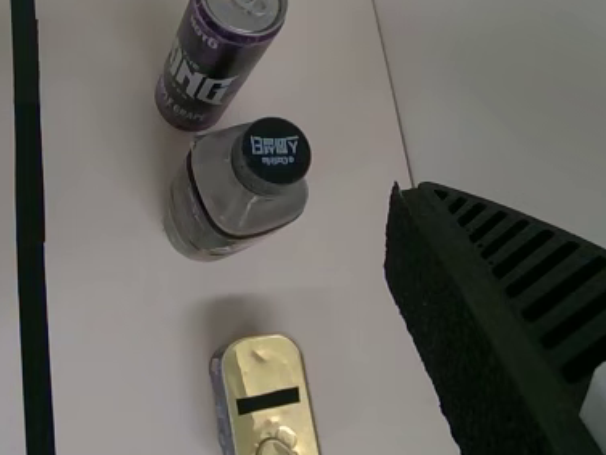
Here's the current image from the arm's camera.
To grasp the black cap at pixel [274, 147], what opening width is needed? Roughly is fine. Reply in plain English.
Roughly 4 cm.
how far away is the black cap at pixel [274, 147] from the camera in this shot
Roughly is fine. Reply in plain English.
I'd say 33 cm.
What's the range from the camera to the bottle at pixel [238, 188]? Roughly is fine. Reply in plain English.
34 cm.
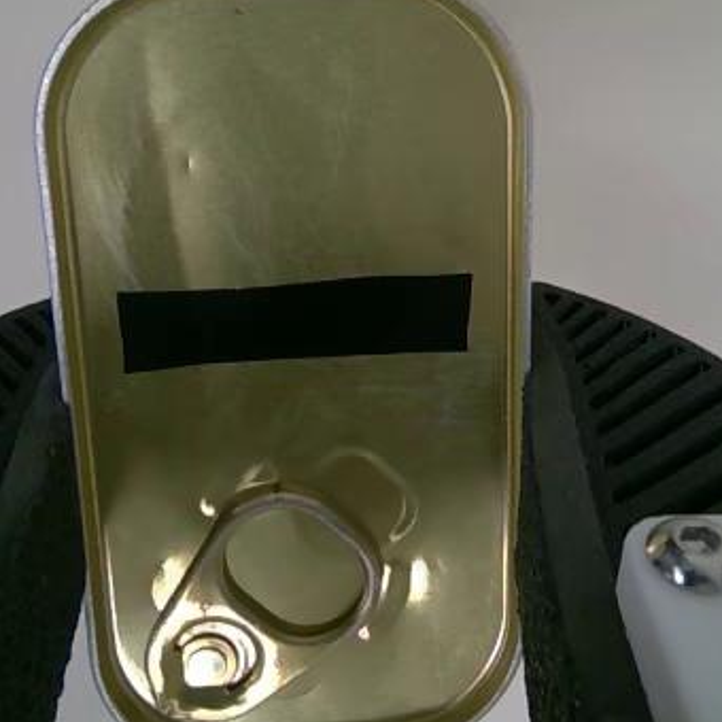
how far away is the tin at pixel [283, 151] from the camera in this shot
Roughly is fine. Reply in plain English.
I'd say 10 cm.
What's the range from the camera to the plain black strip at pixel [355, 315]? Roughly is fine. Reply in plain English.
10 cm.
